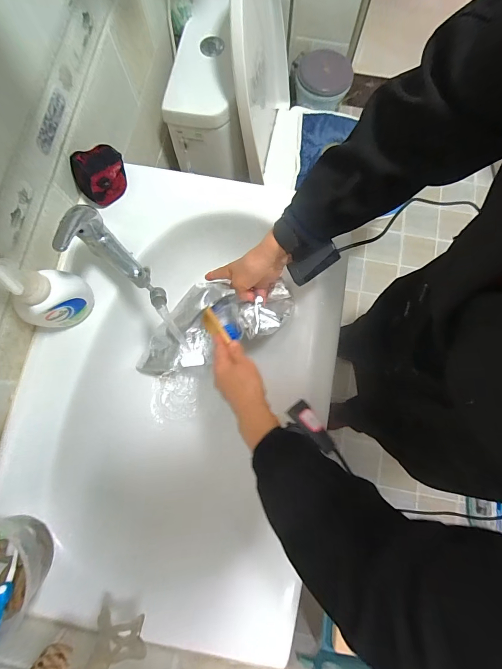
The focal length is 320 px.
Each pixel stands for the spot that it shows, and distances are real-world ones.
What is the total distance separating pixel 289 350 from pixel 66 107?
517 mm

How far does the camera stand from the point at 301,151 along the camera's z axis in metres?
1.038

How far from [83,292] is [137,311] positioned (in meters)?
0.134

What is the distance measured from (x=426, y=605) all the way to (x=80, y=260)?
59.7 centimetres

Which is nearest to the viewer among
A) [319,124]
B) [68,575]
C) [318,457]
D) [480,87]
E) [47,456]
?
[480,87]

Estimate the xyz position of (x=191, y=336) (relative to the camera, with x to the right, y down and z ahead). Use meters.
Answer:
(-0.116, 0.004, 0.621)

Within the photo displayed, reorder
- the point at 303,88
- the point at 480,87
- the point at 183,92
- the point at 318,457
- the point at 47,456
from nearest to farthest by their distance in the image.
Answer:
1. the point at 480,87
2. the point at 318,457
3. the point at 47,456
4. the point at 183,92
5. the point at 303,88

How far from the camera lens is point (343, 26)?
1294mm

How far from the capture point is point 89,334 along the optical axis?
1.832 ft

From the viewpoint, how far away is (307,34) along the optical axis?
1290 millimetres

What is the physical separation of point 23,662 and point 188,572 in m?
0.208

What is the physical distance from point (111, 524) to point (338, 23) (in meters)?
1.829

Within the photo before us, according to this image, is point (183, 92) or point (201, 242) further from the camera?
point (183, 92)

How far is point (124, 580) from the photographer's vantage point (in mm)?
463

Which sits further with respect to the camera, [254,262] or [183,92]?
[183,92]

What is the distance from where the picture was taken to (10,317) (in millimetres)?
457

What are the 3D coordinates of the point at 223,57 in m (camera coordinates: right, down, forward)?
(-0.066, -0.655, 0.752)

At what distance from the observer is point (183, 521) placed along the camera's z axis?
1.757 ft

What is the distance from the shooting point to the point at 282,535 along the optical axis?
314mm

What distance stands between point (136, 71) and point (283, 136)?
0.505 meters

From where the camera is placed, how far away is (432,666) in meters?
0.196

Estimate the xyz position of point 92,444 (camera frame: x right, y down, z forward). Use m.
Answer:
(-0.276, 0.191, 0.554)

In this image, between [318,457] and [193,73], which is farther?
[193,73]
